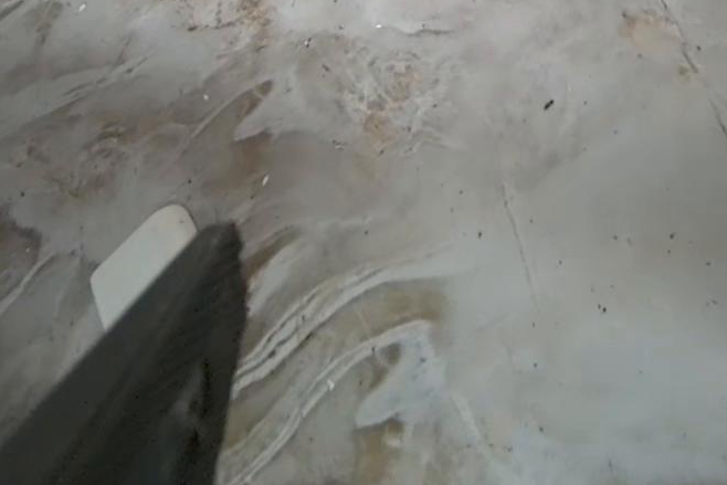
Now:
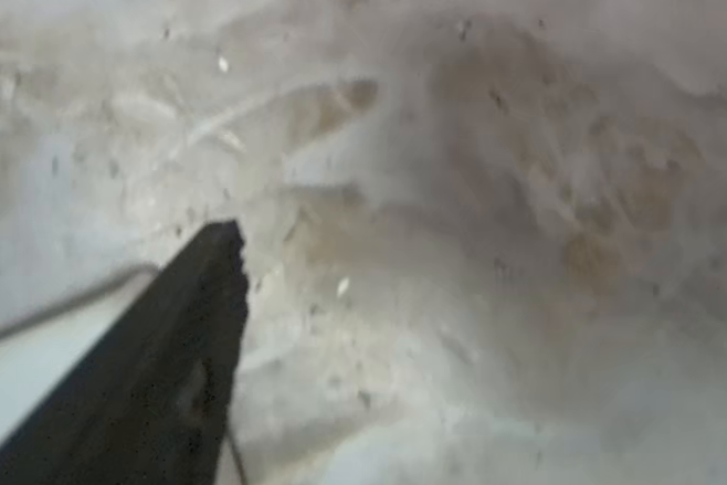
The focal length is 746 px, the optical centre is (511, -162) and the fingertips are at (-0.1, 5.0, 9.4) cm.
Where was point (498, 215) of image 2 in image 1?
[332, 120]
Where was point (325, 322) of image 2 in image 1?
[259, 199]
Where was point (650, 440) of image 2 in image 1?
[418, 205]
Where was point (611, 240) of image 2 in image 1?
[385, 112]
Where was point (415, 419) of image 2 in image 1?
[305, 234]
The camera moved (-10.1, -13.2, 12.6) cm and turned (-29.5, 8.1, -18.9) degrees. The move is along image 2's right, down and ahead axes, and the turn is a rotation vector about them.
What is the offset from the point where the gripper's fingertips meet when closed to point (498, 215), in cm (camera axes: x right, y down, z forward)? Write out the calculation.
Match in image 1: (332, 120)
Lens distortion: small
Corrected for the turn = (332, 120) rotated by (29.5, -8.1, 18.9) degrees = (204, -359)
Shift in y = -359 - 215 = -574 px
Pixels from centre = -359 - (-162) = -197 px
Depth = (focal length * move down - pixels from centre * move ahead) / shift = (746 * (-13.2) - (-197) * 12.6) / (-574) = (-9847.2 - (-2482.2)) / (-574) = -7365 / (-574) = 12.8 cm
Right of the camera ~ -0.2 cm
Down from the camera ~ 6.1 cm
From the fingertips = (right, down, depth) - fingertips = (-0.2, 6.1, 12.8) - (-0.1, 5.0, 9.4) = (-0.1, 1.1, 3.4) cm
Would the fingertips close on that exact spot? no
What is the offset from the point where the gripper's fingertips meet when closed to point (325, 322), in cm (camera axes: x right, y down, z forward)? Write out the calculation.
Match in image 1: (259, 199)
Lens distortion: small
Corrected for the turn = (259, 199) rotated by (29.5, -8.1, 18.9) degrees = (118, -310)
Shift in y = -310 - 322 = -632 px
Pixels from centre = -310 - (-162) = -148 px
Depth = (focal length * move down - pixels from centre * move ahead) / shift = (746 * (-13.2) - (-148) * 12.6) / (-632) = (-9847.2 - (-1864.8)) / (-632) = -7982.4 / (-632) = 12.6 cm
Right of the camera ~ -3.1 cm
Down from the camera ~ 7.7 cm
From the fingertips = (right, down, depth) - fingertips = (-3.1, 7.7, 12.6) - (-0.1, 5.0, 9.4) = (-3.0, 2.7, 3.2) cm
Would the fingertips close on that exact spot? no
